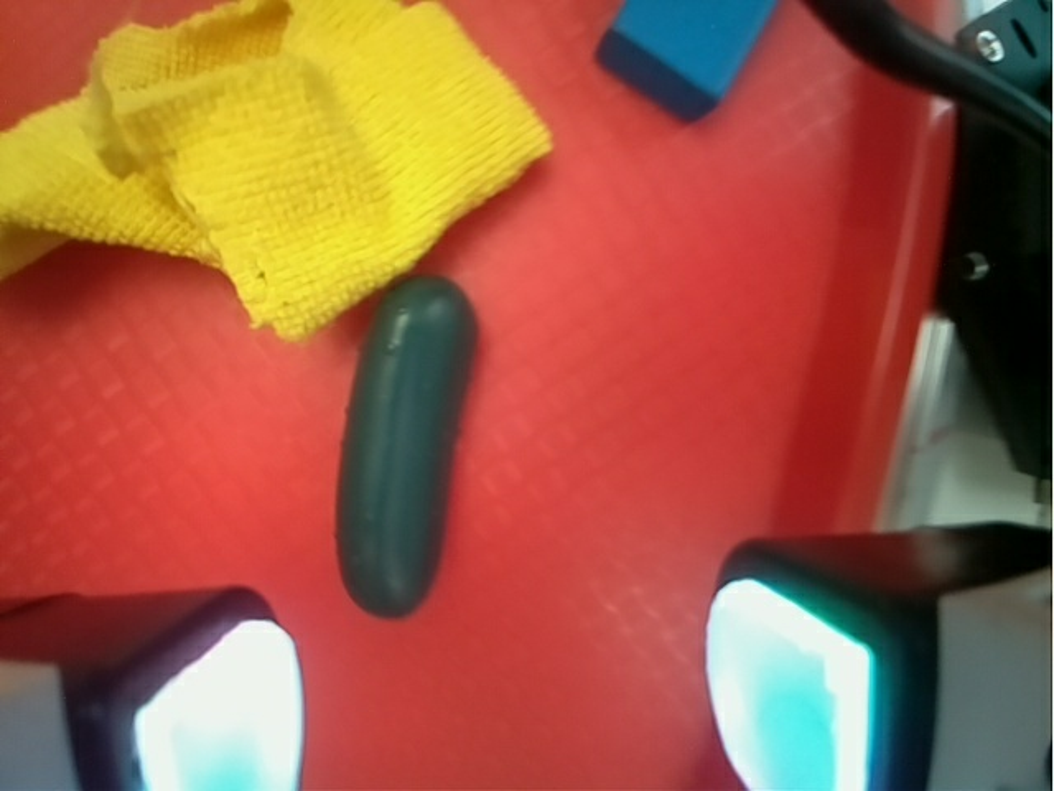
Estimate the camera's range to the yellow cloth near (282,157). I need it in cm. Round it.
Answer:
Roughly 8 cm.
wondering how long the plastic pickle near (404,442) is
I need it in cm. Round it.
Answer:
7 cm or so.
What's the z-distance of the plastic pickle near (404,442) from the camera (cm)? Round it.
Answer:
The plastic pickle near (404,442) sits about 11 cm away.
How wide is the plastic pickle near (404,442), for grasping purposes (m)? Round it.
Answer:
Around 0.02 m across.
